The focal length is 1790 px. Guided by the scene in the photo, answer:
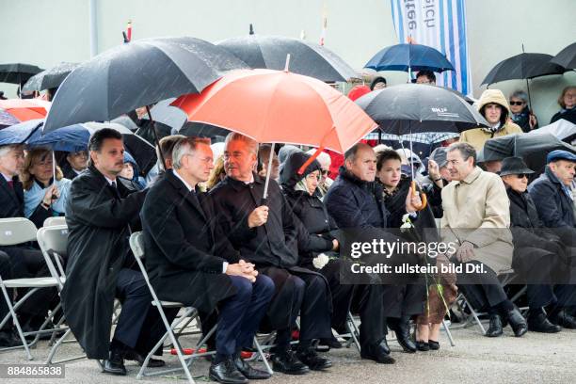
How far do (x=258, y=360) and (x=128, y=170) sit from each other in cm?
344

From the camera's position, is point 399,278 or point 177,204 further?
point 399,278

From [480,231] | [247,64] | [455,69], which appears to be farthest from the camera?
[455,69]

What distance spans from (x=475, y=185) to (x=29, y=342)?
14.8ft

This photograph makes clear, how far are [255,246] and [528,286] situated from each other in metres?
4.85

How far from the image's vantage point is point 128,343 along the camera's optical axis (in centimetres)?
1244

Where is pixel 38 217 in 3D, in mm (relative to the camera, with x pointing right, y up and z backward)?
(-2179, -226, -15581)

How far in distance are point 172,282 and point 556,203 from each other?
22.1ft

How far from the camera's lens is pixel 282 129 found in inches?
450

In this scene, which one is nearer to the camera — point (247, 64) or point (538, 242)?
point (247, 64)

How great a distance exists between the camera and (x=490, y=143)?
18508 millimetres

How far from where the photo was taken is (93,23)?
30799 millimetres

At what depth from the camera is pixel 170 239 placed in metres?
11.9

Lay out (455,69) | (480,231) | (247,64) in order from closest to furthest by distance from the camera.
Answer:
(247,64), (480,231), (455,69)

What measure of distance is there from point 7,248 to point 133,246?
9.54ft

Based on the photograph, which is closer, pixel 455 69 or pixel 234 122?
pixel 234 122

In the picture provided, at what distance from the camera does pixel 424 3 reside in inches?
895

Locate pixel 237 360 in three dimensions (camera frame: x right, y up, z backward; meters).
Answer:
(-0.35, -1.17, -12.36)

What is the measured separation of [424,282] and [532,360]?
1309 millimetres

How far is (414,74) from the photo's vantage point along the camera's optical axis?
2299cm

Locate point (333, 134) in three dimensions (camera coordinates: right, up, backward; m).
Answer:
(0.30, 0.38, -11.75)

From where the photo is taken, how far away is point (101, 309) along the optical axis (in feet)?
40.3

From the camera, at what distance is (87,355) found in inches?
483
